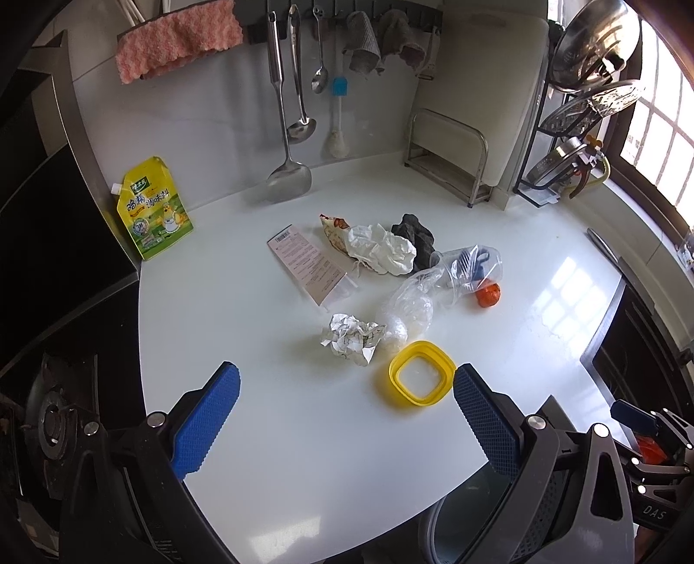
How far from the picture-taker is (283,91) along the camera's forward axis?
347 millimetres

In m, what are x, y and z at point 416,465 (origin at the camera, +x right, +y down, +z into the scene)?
(0.073, 0.184, 0.228)

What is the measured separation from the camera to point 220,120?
36.3cm

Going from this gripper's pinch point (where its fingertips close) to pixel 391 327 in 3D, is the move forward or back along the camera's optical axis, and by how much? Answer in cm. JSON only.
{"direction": "forward", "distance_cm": 16.1}

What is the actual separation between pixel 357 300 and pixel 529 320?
0.878ft

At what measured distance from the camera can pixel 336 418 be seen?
264 mm

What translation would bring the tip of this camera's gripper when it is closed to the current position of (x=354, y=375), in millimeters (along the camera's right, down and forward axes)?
(9, 64, 164)

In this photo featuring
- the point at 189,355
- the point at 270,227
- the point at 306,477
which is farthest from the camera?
the point at 270,227

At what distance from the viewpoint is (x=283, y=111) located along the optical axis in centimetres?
35.0

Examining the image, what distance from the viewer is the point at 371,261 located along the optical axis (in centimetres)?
36.7

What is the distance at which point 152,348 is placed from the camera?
0.31m

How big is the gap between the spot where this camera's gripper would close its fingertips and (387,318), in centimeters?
17.9

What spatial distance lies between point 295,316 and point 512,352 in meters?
0.30

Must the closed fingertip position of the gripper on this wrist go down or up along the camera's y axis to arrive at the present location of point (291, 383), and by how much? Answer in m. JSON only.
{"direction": "down", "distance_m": 0.073}

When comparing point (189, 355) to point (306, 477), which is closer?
point (306, 477)

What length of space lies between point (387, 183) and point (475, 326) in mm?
377

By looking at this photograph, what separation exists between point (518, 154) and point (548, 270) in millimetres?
247

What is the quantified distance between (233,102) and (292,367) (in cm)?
44.6

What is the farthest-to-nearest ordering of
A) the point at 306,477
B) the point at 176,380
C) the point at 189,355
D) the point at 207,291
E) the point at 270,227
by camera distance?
the point at 270,227, the point at 207,291, the point at 189,355, the point at 176,380, the point at 306,477

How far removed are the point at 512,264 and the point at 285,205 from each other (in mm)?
445

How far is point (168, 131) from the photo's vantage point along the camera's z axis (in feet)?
1.05

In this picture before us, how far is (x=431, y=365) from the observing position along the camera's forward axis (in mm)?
300

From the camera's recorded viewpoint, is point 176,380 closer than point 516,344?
Yes

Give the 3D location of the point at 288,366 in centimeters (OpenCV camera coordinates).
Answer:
(-7.0, 9.0, 30.1)

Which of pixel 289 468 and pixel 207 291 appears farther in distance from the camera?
pixel 207 291

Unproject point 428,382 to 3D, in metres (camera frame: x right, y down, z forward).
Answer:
(0.095, 0.108, 0.287)

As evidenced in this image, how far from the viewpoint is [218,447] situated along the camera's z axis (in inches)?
9.24
